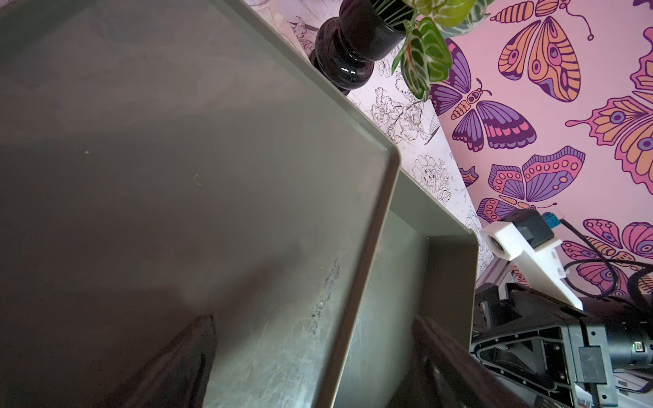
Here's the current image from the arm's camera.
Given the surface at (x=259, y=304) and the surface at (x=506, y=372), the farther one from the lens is the surface at (x=506, y=372).
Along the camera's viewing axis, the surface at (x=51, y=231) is 8.7 cm out.
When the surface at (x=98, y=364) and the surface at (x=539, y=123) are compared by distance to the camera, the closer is the surface at (x=98, y=364).
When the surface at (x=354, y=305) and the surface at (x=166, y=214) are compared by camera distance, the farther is the surface at (x=354, y=305).
